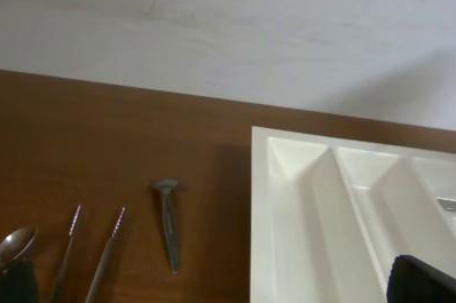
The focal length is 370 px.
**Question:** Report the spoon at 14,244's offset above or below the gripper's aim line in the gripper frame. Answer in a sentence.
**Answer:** Move the gripper 13.5 centimeters down.

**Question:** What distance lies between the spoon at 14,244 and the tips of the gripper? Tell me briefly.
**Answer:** Estimated at 27.2 centimeters.

